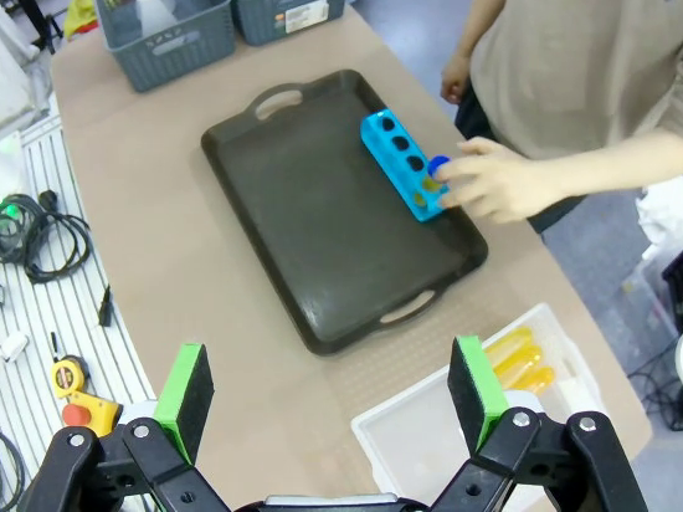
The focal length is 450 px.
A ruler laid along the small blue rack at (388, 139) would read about 17.3 centimetres.
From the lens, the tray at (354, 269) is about 61.8 centimetres away.
